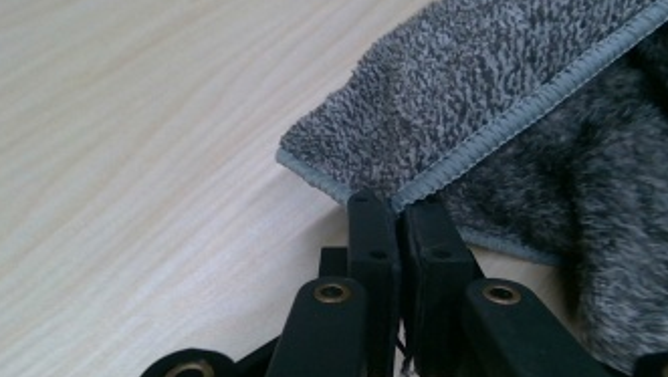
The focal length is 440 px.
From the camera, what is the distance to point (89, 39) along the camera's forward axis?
0.849 ft

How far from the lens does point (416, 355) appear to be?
8.0 centimetres

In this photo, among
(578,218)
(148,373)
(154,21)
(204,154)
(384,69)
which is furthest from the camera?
(154,21)

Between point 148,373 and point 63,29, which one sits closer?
point 148,373

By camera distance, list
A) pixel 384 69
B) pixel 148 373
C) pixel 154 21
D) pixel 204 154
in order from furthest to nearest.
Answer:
pixel 154 21 → pixel 204 154 → pixel 384 69 → pixel 148 373

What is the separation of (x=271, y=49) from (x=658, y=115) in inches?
7.70

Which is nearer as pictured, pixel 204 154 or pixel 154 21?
pixel 204 154

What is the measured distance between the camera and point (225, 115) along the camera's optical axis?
0.729ft

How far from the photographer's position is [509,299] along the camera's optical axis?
0.071 metres

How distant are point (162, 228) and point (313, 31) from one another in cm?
13.6

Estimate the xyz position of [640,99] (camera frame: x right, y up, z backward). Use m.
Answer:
(0.146, 0.042, -0.202)

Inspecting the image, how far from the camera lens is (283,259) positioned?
181mm

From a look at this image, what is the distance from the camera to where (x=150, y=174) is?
0.679ft

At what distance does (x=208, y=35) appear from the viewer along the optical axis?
0.254 m

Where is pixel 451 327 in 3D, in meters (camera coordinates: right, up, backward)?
(0.021, -0.025, -0.078)

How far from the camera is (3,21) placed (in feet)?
0.893

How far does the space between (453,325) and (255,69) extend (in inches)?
7.58

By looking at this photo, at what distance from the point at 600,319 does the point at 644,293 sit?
0.023 meters

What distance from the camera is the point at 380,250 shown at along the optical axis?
8.3 centimetres

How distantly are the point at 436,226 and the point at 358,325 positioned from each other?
34 mm

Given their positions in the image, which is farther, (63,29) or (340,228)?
(63,29)

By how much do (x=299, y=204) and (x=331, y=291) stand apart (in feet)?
0.390

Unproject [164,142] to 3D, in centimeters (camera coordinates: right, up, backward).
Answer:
(-8.2, 2.2, -21.6)
